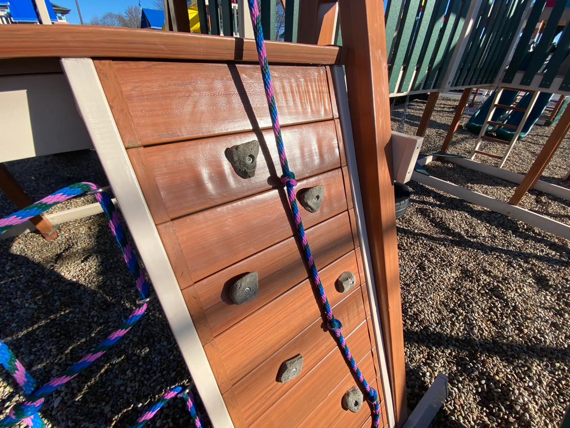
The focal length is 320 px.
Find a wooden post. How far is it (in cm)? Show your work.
Location: (455, 119)
Edges: (442, 152), (468, 88)
Size in pixels = sqrt((468 - 442)**2 + (152 - 88)**2) = 69 px
Physical size ~ 99.4 cm
Depth = focal length * physical size / size in pixels = 320 * 99.4 / 69 = 461.0 cm
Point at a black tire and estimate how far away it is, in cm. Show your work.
Location: (401, 199)
Edges: (400, 216), (401, 184)
Size in pixels = sqrt((401 - 400)**2 + (216 - 184)**2) = 32 px
Physical size ~ 27.7 cm
Depth = focal length * physical size / size in pixels = 320 * 27.7 / 32 = 277.0 cm
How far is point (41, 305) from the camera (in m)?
2.385
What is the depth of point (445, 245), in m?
3.144
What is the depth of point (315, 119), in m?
1.242
